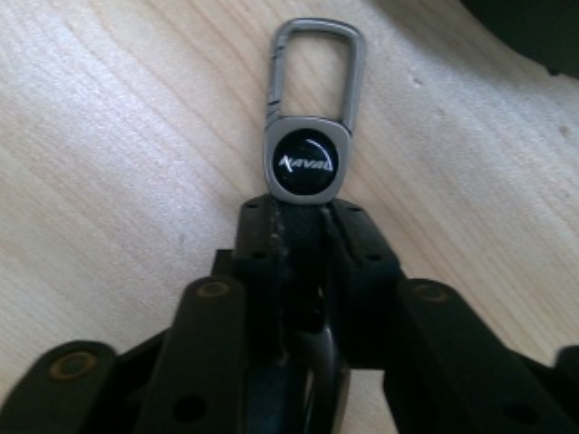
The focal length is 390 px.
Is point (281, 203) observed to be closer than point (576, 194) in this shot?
Yes

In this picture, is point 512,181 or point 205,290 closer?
point 205,290

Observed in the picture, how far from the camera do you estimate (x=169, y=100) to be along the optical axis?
0.315 ft

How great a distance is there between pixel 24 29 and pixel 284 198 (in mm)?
75

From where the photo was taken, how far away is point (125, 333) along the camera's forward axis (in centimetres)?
11.4

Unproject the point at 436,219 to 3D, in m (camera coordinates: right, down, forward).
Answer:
(0.039, 0.001, 0.108)

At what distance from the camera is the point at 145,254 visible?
0.352 ft

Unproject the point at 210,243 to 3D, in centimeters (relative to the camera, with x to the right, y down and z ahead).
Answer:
(-2.2, 0.7, 10.7)

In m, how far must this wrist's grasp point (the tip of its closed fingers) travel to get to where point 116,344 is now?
0.063

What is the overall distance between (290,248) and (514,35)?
0.068 m

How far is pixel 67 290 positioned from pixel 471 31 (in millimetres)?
126

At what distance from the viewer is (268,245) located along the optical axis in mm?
76

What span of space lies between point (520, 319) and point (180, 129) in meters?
0.110

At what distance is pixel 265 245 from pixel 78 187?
5.9 centimetres

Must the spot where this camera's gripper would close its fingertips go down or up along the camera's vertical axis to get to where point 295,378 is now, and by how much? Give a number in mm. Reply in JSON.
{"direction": "down", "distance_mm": 28}

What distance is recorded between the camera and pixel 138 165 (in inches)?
3.95

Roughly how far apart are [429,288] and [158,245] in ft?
0.232

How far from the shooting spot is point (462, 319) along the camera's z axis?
65 mm

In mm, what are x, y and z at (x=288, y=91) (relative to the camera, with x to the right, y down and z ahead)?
(0, -31, 97)

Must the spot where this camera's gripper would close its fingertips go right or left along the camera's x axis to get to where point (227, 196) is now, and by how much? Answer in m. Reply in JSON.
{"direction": "left", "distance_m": 0.019}

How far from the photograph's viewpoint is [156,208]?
104 millimetres

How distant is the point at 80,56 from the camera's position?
92mm

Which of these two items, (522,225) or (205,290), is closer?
(205,290)

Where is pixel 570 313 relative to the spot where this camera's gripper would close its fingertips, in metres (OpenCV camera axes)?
(0.079, 0.022, 0.005)

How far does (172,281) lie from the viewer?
110 mm
